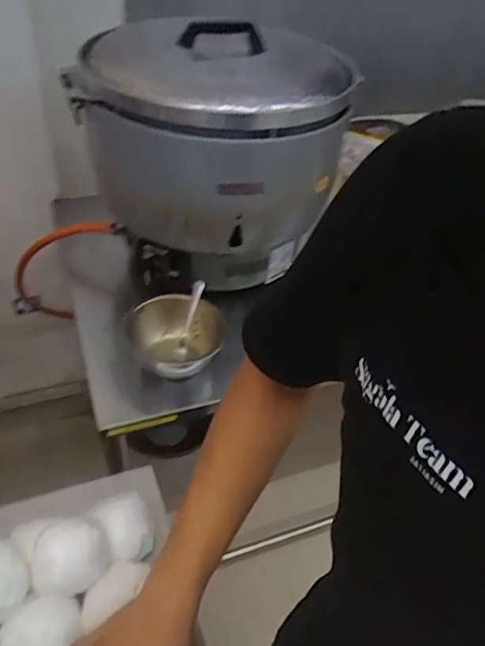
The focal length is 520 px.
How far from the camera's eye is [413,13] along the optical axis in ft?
3.819

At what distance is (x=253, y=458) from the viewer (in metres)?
0.486

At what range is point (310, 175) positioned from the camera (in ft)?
2.761

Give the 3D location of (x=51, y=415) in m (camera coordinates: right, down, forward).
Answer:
(-0.650, 0.314, 1.767)

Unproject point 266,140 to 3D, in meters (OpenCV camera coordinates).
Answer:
(0.034, -0.257, 0.728)

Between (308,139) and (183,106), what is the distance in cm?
19.5

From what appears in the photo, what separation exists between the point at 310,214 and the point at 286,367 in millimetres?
529

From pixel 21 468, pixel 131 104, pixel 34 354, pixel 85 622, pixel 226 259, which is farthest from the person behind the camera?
pixel 21 468

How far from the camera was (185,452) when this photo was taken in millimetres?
1402

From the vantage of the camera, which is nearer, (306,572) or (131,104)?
(131,104)

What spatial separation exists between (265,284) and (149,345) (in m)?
0.264

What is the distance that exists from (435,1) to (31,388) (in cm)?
155.5

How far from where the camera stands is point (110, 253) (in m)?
1.165

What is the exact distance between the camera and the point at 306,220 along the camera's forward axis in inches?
36.56

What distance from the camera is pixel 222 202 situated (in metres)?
0.775

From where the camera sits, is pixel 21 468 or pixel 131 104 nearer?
pixel 131 104

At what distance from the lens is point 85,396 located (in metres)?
1.798

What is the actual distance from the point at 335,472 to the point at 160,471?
55.6 centimetres

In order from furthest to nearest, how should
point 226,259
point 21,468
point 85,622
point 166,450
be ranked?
point 21,468 > point 166,450 > point 226,259 > point 85,622

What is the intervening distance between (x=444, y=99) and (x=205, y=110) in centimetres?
87.9

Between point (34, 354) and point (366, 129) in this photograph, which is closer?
point (366, 129)

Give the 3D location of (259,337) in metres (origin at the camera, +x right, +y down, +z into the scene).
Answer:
(0.014, 0.012, 0.426)

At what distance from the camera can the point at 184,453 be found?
139.9 cm
